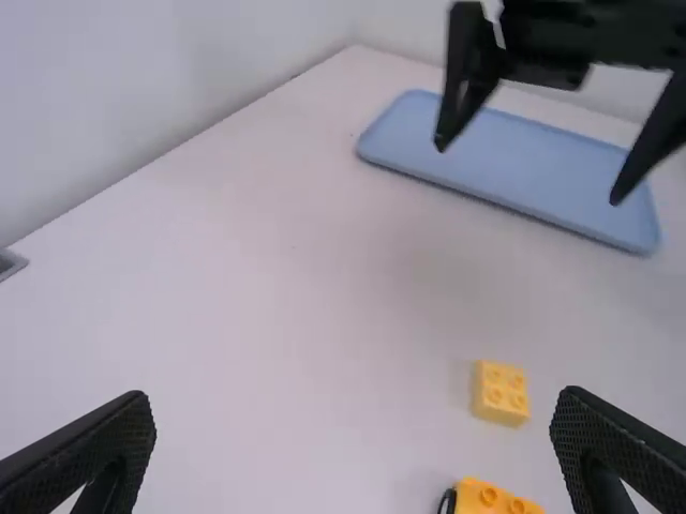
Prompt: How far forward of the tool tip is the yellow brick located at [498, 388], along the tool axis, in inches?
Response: 6.0 in.

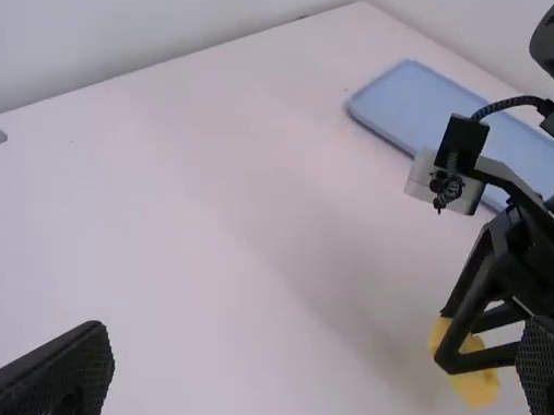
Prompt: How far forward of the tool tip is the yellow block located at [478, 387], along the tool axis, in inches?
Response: 4.2 in.

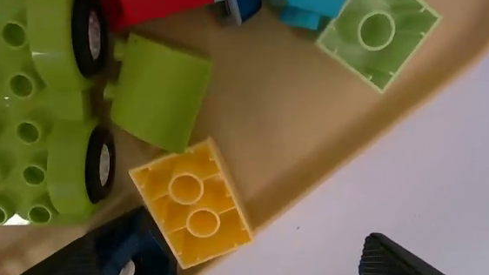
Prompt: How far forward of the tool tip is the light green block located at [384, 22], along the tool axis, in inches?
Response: 2.0 in.

